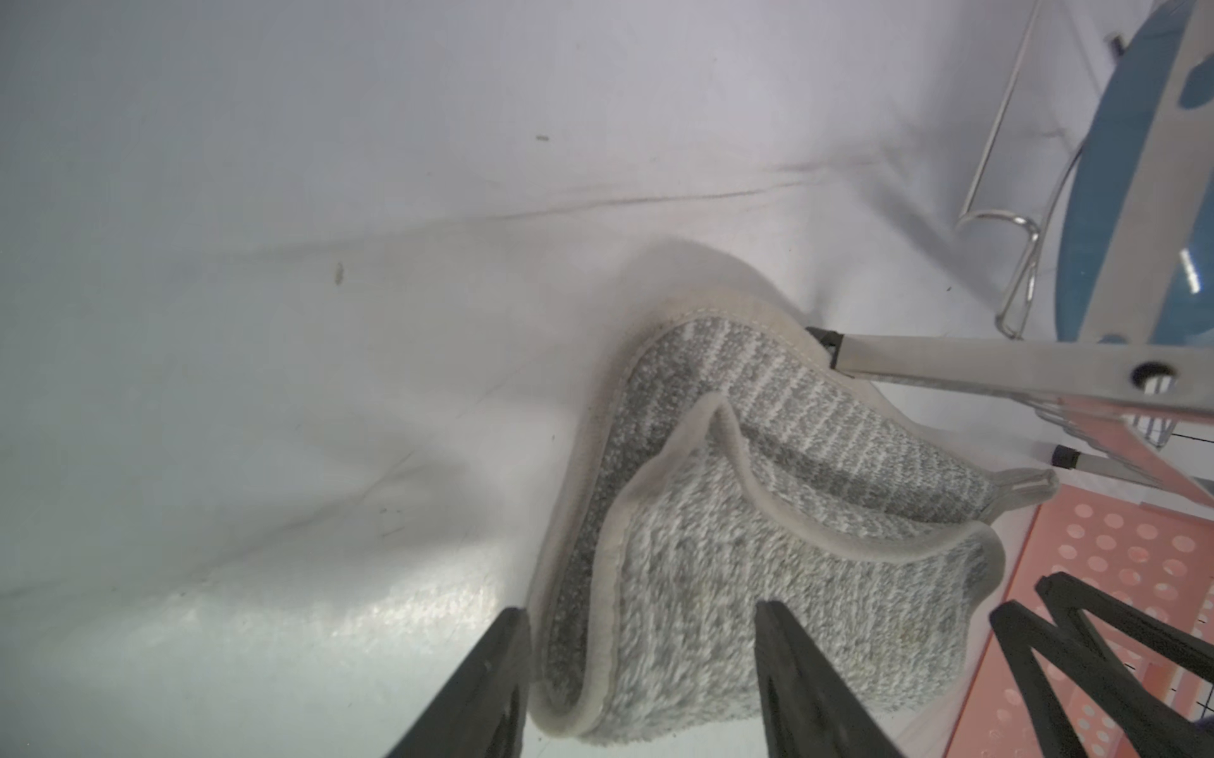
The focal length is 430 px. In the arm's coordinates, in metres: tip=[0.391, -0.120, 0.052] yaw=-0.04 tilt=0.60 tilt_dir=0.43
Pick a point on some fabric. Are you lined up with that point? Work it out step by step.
Fabric: at (752, 482)
Where the gripper would land, going straight down: (559, 546)
Error right in the image ≈ 0.057 m
Error up in the image ≈ 0.012 m
Image right, in the arm's axes = (cos(yaw), sin(yaw)) = (cos(-0.04), sin(-0.04)) = (0.999, -0.040)
Image up, in the arm's axes = (-sin(yaw), cos(yaw)) = (0.040, 0.999)
Move = error right × image right + error up × image up = 0.057 × (0.999, -0.040) + 0.012 × (0.040, 0.999) = (0.057, 0.010) m
New position = tip + move = (0.391, -0.120) + (0.057, 0.010) = (0.448, -0.110) m
Length of the move = √(0.057² + 0.010²) = 0.058 m
Lined up (within 0.02 m)? 0.058 ≥ 0.02, so no
